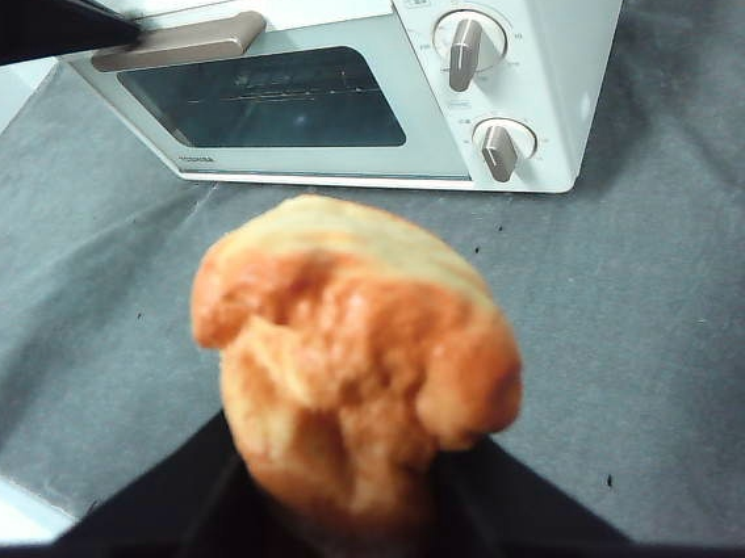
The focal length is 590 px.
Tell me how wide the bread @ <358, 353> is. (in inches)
2 inches
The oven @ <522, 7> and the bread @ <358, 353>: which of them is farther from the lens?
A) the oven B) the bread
A) the oven
